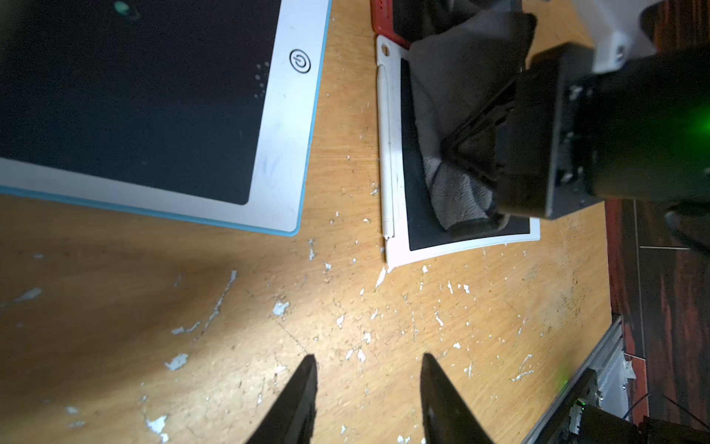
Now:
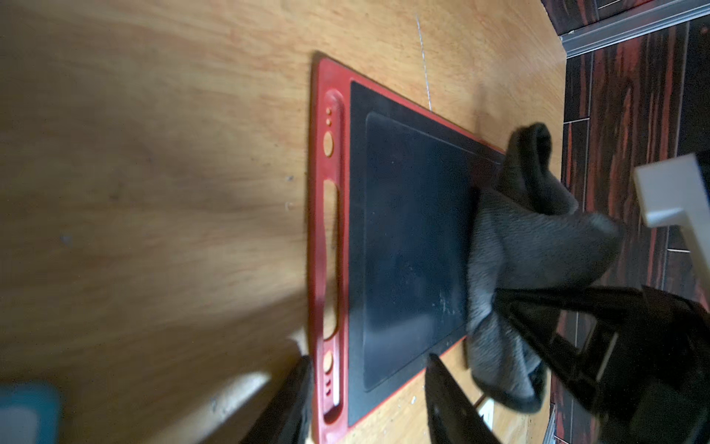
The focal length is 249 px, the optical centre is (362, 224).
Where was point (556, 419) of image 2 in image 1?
[624, 333]
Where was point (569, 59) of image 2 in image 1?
out of view
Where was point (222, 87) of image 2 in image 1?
out of view
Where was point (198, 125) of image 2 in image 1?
out of view
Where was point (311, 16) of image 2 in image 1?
out of view
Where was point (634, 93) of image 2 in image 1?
out of view
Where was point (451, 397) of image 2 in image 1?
on the gripper
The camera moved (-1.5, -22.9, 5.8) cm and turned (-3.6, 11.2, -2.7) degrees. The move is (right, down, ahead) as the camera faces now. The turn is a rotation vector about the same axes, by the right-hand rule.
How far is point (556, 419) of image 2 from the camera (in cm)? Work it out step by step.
Match in image 1: (624, 333)
Lens distortion: small, but non-square pixels can throw off triangulation
Estimated depth: about 59.5 cm
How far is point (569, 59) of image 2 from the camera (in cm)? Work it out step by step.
Match in image 1: out of view, so can't triangulate
Estimated depth: about 49.8 cm
